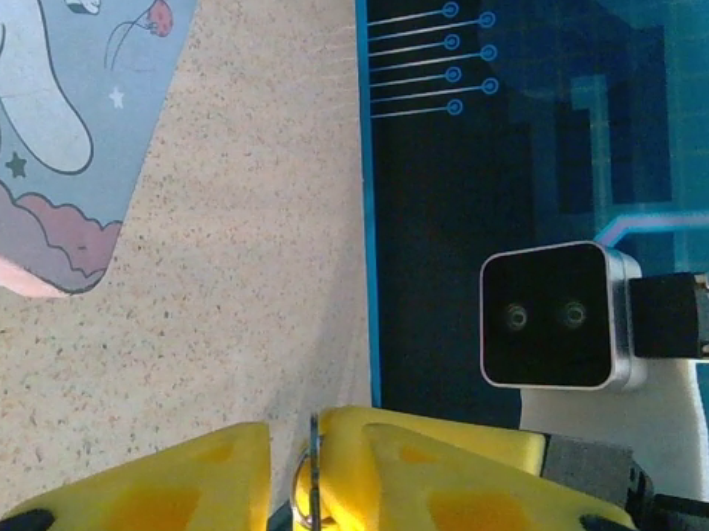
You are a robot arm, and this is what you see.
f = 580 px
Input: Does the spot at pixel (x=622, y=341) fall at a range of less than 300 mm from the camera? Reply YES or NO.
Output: YES
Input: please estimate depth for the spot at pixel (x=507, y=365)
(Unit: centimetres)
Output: 18.2 cm
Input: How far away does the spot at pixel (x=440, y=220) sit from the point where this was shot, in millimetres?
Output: 661 mm
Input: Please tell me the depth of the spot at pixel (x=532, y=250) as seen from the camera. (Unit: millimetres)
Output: 183 mm
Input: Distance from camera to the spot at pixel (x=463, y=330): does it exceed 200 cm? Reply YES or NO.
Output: NO
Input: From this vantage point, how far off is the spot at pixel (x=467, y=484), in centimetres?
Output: 7.3 cm
